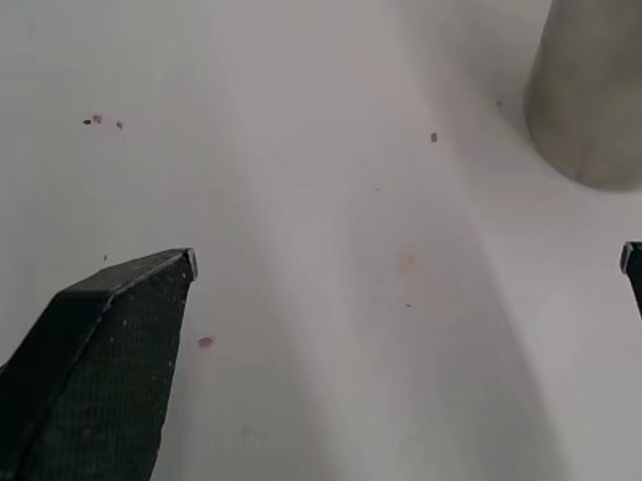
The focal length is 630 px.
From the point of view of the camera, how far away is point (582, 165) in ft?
0.523

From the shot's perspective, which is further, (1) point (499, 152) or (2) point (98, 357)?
(1) point (499, 152)

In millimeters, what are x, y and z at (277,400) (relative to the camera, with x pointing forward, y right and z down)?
(148, -10, 37)

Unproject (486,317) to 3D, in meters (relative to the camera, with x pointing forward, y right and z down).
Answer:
(0.154, 0.041, 0.019)

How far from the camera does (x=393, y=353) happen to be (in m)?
0.152

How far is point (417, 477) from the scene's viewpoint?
5.54 inches

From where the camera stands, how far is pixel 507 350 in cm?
15.0

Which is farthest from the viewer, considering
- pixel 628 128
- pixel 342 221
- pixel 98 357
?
pixel 342 221

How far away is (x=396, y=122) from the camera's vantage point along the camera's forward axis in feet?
0.578

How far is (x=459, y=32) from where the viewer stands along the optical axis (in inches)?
7.35

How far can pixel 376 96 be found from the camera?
180 mm

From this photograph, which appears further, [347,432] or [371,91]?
[371,91]

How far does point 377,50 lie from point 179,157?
66mm

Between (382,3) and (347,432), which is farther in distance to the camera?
(382,3)

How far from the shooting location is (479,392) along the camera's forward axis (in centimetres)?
14.7

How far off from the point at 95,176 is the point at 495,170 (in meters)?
0.107

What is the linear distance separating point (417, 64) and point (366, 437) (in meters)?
0.106

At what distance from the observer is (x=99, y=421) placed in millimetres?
71

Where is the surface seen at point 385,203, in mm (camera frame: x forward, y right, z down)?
(167, 17, -10)

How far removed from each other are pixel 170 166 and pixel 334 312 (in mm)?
59

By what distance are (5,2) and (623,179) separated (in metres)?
0.185

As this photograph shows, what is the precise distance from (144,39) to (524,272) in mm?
127

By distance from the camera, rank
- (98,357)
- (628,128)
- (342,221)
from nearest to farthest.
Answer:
1. (98,357)
2. (628,128)
3. (342,221)
